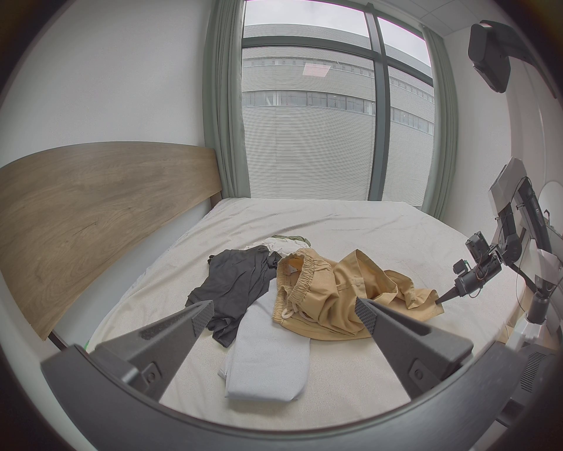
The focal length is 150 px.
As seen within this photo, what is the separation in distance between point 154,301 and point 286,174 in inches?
55.22

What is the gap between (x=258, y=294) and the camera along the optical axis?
14.92 inches

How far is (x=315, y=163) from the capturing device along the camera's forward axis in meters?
1.431

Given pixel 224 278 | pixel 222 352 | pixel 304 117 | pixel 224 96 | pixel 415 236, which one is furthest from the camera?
pixel 304 117

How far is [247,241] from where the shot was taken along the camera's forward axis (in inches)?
26.50

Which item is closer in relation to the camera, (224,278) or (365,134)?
(224,278)

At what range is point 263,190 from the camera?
1499mm

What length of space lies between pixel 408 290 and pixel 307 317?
0.924 feet

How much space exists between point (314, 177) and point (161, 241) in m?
1.378

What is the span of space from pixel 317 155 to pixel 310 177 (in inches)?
8.80

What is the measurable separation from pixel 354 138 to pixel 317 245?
4.361 ft

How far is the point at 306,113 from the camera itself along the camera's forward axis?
4.070ft

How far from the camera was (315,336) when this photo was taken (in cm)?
28.6

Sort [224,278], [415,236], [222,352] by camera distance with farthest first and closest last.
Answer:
[415,236] → [224,278] → [222,352]

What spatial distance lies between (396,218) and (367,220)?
0.301m

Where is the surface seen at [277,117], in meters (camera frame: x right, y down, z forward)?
(-0.039, -1.026, 1.248)

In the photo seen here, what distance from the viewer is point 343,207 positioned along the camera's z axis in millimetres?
1185

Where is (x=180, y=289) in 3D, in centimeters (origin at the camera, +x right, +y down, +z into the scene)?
(-31.6, 19.8, 39.7)

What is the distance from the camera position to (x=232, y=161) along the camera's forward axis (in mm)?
1231

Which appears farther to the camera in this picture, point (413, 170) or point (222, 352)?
point (413, 170)

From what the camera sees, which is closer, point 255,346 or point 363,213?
point 255,346

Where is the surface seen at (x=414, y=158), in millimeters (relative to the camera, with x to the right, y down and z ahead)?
(1494, -764, 1288)

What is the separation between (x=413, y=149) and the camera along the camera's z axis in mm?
1251
